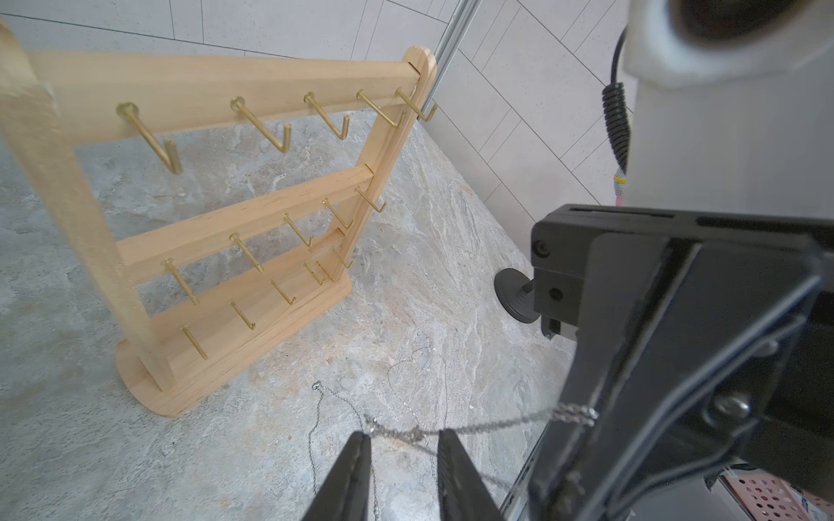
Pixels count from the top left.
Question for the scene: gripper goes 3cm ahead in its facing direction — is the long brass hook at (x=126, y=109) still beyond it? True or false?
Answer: True.
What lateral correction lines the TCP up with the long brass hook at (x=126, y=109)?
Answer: Left: 9.5cm.
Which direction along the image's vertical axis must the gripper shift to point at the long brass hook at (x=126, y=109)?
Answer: Up.
